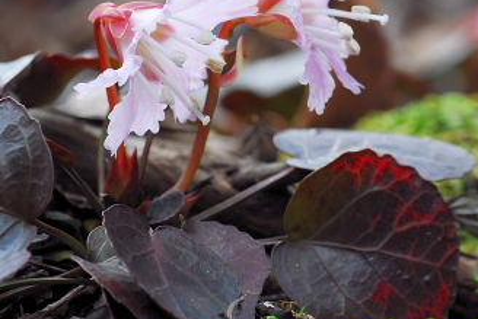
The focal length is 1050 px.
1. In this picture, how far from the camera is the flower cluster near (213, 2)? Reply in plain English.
It's about 136 mm away.
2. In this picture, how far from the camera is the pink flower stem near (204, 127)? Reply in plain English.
It's about 151 mm away.
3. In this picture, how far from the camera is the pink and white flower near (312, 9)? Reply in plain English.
It's about 148 mm away.
